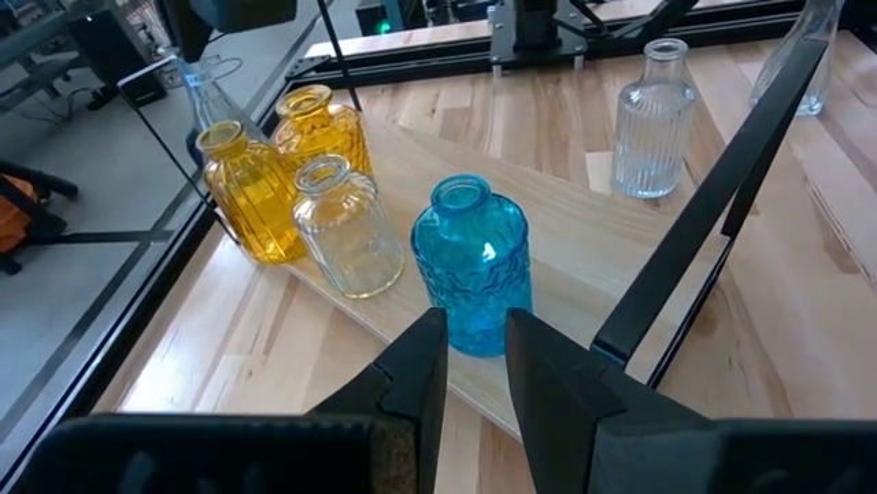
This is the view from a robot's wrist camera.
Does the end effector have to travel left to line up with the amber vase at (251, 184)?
Yep.
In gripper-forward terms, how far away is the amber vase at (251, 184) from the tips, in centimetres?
About 22.7 cm.
